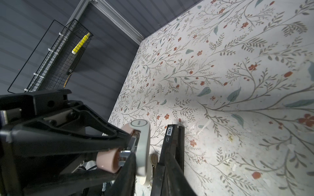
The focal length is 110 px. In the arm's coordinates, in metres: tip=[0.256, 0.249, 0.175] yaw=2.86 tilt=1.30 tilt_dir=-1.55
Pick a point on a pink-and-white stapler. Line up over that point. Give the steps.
Pink-and-white stapler: pixel (143, 144)
Spot straight below the gripper: (149, 158)
Error right in the image ≈ -0.004 m
Error up in the image ≈ 0.011 m
Image right, in the arm's axes = (cos(yaw), sin(yaw)) = (cos(2.86), sin(2.86)) = (-0.961, 0.278)
Image up, in the arm's axes = (-sin(yaw), cos(yaw)) = (-0.278, -0.961)
Move = error right × image right + error up × image up = -0.004 × (-0.961, 0.278) + 0.011 × (-0.278, -0.961) = (0.001, -0.012) m
Goal = tip + move = (0.256, 0.249) + (0.001, -0.012) = (0.257, 0.237) m
Length of the move = √(0.001² + (-0.012)²) = 0.012 m
Lined up before the move (within 0.02 m)? 0.012 < 0.02, so yes
